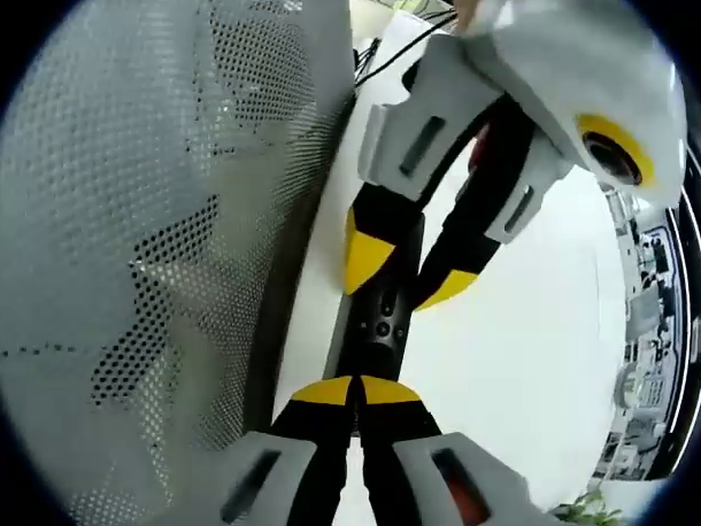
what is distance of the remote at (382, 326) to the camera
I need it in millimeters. Approximately 133 mm
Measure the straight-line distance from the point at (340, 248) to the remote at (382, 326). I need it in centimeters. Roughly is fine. Approximately 5 cm
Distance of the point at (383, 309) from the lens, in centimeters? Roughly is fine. Approximately 14 cm
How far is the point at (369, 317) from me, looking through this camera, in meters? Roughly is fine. Approximately 0.13 m
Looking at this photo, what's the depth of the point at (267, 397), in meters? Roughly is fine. Approximately 0.12 m
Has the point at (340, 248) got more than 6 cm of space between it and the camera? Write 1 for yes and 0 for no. 1
